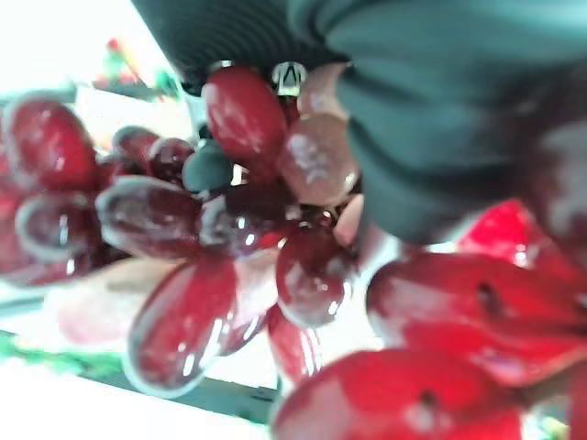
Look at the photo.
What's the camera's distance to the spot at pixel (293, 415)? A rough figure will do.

0.06 metres

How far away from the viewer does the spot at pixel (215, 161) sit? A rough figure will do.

0.09 metres

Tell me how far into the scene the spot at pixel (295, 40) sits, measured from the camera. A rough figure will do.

0.08 metres

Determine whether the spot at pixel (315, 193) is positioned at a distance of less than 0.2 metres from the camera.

yes

